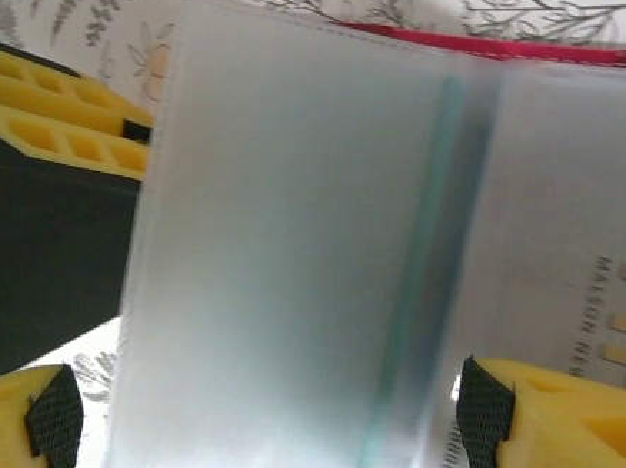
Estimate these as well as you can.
- the raised translucent pocket leaf at x=275, y=233 horizontal offset from tool tip: right by 0.1 cm
- gripper advance to level with the raised translucent pocket leaf at x=275, y=233: 2.0 cm
- Hand cam up/down from the gripper axis for the raised translucent pocket leaf at x=275, y=233: up
